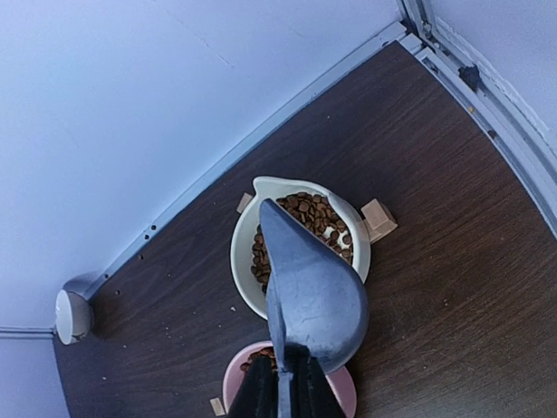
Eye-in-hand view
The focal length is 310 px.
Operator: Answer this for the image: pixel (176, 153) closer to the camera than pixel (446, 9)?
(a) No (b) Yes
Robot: a
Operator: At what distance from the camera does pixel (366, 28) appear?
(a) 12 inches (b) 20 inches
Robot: a
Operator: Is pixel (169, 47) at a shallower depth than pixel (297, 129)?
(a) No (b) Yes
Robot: b
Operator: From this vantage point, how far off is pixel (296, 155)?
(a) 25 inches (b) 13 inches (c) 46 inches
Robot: b
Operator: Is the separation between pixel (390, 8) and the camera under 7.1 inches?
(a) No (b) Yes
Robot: a
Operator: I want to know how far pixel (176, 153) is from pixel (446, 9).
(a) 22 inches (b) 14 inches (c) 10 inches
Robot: b
